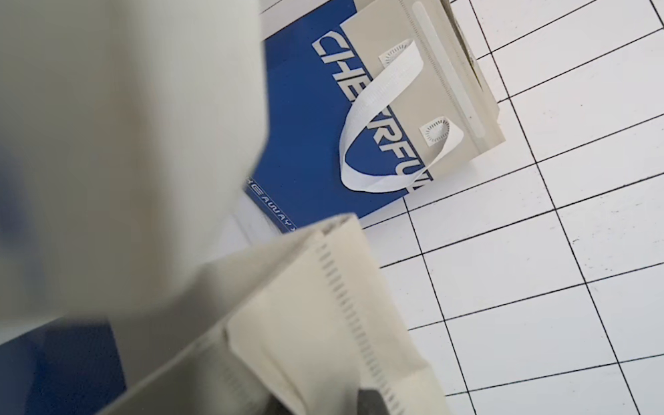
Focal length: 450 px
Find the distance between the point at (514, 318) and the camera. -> 20.8 in
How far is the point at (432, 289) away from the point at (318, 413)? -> 19.1 in
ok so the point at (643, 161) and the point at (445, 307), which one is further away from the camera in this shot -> the point at (445, 307)
